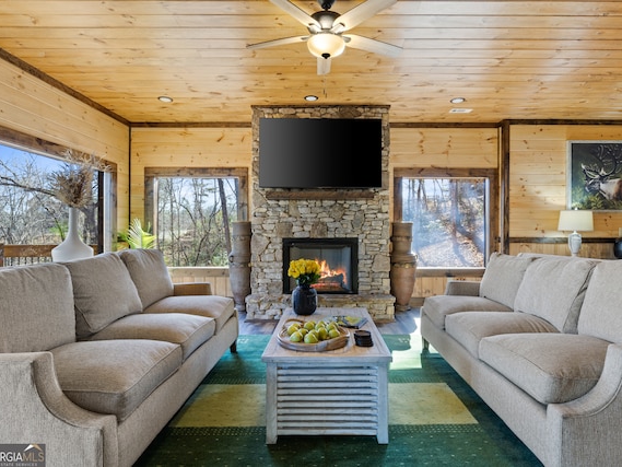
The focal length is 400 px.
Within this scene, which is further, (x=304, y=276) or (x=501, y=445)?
(x=304, y=276)

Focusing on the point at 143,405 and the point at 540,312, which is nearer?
the point at 143,405

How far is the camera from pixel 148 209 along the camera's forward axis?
224 inches

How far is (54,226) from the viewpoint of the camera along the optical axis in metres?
4.30

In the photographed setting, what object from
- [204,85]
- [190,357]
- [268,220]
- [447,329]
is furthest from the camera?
[268,220]

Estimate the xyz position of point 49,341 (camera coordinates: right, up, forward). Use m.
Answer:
(-1.28, -0.53, 2.00)

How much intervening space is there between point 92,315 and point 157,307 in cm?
69

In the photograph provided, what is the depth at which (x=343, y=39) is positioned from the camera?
2640 millimetres

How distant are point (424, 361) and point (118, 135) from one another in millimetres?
4660

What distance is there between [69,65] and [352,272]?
3556 millimetres

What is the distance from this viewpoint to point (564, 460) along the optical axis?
1.52 meters

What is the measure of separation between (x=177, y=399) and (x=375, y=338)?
1141 mm

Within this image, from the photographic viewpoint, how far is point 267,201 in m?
4.97

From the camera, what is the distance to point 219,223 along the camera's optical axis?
5.73 meters

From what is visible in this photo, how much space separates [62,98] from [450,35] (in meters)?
3.79

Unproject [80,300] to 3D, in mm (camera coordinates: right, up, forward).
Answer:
(-1326, -384, 2351)

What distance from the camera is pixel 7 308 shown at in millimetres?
1804

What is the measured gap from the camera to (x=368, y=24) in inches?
114

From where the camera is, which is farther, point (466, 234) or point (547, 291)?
point (466, 234)

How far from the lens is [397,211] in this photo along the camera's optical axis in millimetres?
5513

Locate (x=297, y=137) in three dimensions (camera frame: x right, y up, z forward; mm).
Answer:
(-152, 1142, 4743)

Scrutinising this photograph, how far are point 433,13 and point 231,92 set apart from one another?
242 centimetres

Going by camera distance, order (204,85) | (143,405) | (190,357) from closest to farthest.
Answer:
(143,405), (190,357), (204,85)
